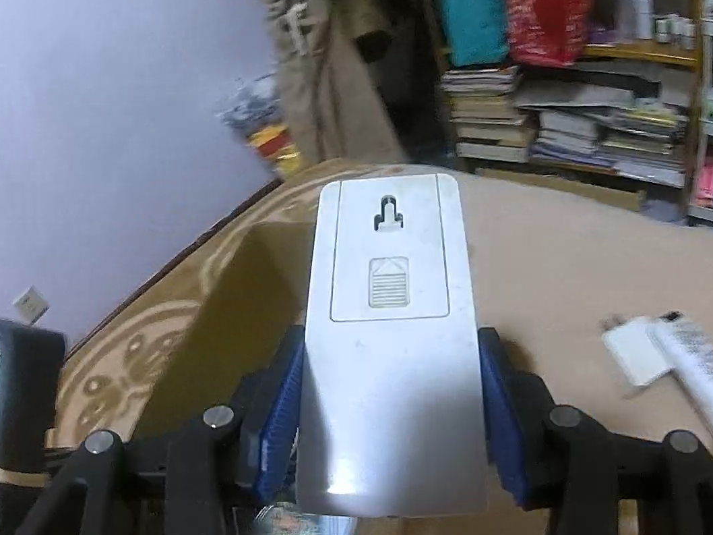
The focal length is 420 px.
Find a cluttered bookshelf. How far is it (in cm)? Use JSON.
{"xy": [560, 52], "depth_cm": 79.7}
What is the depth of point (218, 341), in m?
0.27
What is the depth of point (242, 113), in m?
1.16
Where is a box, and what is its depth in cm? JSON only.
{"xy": [243, 315], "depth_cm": 29.4}
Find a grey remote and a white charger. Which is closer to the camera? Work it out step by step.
Grey remote: pixel (392, 321), depth ~ 11.0 cm
White charger: pixel (635, 353), depth ~ 24.9 cm
Comparison: 11.0 < 24.9
Closer: grey remote
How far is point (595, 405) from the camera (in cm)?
24.8
